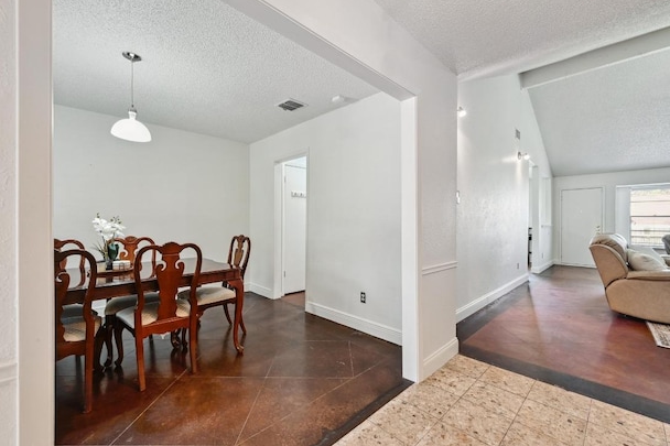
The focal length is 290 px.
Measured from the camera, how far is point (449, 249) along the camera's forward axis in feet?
8.25

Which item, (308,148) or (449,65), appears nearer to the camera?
(449,65)

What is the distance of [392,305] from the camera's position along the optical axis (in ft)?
9.44

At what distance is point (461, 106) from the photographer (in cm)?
337

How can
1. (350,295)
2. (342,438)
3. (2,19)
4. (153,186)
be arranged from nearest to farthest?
(2,19) → (342,438) → (350,295) → (153,186)

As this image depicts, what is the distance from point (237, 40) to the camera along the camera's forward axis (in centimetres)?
211

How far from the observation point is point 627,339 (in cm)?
285

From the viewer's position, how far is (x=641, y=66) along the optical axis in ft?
15.2

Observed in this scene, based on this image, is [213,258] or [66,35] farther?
[213,258]

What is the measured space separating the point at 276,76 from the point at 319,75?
397mm

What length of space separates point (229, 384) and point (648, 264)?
470 cm

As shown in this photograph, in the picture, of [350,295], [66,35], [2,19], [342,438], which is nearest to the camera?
[2,19]

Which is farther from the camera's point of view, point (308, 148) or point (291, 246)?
point (291, 246)

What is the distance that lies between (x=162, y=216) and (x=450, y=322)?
12.6 ft

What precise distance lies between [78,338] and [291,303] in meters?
2.59

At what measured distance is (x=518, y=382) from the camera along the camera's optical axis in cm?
213

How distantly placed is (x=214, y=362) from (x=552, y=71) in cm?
662

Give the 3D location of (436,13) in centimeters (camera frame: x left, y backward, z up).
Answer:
(-64, -181, 131)

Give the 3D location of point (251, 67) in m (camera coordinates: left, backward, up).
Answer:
(0.72, -2.49, 1.34)

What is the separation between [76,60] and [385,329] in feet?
11.8

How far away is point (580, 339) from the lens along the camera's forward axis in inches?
113

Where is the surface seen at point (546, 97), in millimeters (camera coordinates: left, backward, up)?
(-4261, -5821, 2536)

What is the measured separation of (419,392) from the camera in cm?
201
